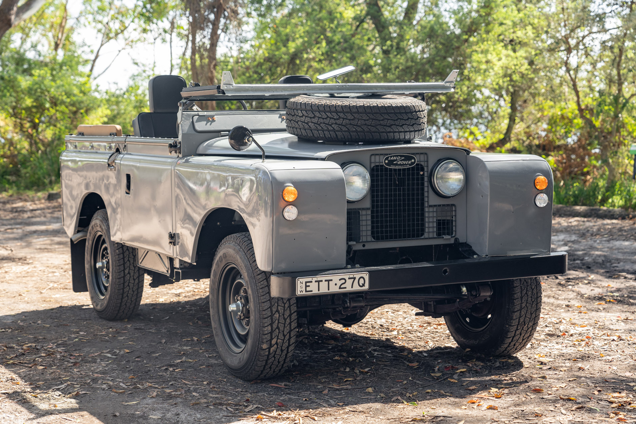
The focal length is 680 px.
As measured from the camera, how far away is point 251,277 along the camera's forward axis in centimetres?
415

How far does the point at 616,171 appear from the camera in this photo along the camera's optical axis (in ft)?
44.7

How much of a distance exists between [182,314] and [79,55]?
16963 millimetres

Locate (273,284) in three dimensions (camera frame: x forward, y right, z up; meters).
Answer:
(3.89, -0.26, -0.41)

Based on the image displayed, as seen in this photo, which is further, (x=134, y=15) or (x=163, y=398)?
(x=134, y=15)

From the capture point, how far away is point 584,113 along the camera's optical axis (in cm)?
1470

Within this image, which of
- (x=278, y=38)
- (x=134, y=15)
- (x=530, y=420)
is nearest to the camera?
(x=530, y=420)

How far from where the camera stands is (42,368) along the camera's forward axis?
4.84 meters

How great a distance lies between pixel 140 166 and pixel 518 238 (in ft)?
9.98

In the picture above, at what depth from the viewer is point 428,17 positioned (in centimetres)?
1847

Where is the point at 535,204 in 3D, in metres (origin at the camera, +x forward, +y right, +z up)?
(4.52, 1.45, 0.05)

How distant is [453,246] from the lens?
4711mm

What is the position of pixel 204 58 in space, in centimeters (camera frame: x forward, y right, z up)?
(1448, -242, 326)

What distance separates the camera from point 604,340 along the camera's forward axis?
17.5 ft

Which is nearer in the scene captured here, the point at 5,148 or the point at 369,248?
the point at 369,248

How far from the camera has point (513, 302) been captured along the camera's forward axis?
471 cm

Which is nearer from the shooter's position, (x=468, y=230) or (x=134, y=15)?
(x=468, y=230)

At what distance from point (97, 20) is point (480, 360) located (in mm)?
27513

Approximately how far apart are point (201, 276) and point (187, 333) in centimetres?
87

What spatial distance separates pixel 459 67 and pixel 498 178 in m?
14.2

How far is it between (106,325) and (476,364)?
337 cm

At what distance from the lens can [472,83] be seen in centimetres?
1767

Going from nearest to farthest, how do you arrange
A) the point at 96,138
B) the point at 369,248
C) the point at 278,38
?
the point at 369,248
the point at 96,138
the point at 278,38
